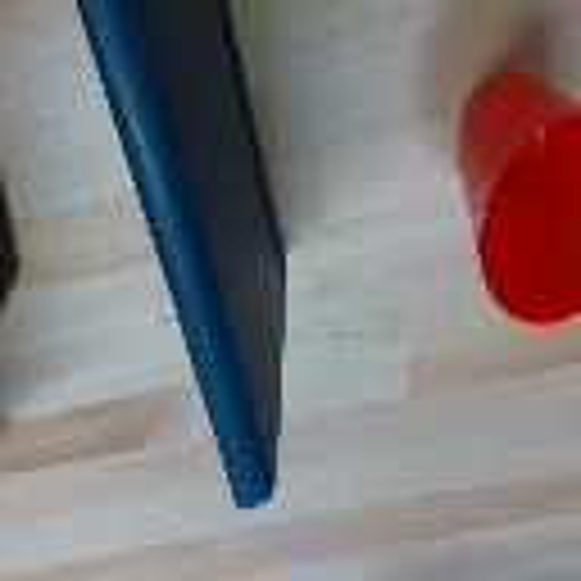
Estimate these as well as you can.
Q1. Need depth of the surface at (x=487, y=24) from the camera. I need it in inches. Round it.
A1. 12 in

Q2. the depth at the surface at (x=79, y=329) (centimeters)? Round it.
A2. 37 cm

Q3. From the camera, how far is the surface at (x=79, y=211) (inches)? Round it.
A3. 14 in

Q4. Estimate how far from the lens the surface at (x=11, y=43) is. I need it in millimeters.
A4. 312 mm

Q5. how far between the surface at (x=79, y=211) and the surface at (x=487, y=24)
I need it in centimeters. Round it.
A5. 25 cm

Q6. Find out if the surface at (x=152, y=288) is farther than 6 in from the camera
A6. yes

